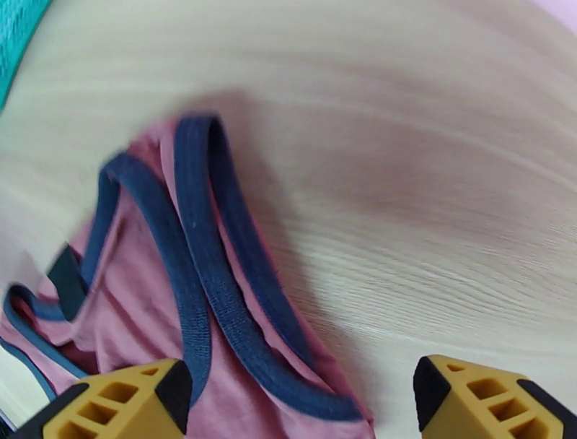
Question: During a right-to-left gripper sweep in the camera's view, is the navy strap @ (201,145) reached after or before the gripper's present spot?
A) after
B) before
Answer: A

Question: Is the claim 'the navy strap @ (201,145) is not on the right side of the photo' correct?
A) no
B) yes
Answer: B

